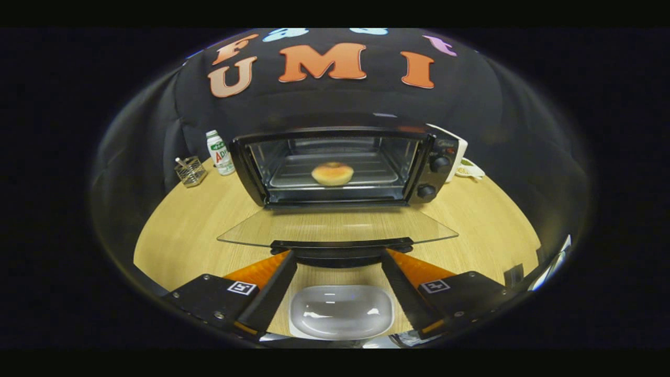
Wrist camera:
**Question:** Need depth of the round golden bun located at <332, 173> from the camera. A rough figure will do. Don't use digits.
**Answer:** Twenty-eight centimetres.

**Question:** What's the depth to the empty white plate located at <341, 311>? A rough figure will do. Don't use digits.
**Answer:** Eighteen centimetres.

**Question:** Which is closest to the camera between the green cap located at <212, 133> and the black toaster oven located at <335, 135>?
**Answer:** The black toaster oven.

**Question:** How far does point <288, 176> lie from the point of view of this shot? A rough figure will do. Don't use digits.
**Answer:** Thirty-four centimetres.

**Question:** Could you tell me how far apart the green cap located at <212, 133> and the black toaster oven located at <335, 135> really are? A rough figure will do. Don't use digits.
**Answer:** Forty-four centimetres.

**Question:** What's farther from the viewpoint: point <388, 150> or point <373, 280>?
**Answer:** Point <388, 150>.

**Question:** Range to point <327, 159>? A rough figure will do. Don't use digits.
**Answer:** Forty-one centimetres.

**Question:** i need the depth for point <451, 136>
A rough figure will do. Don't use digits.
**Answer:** Twenty-two centimetres.

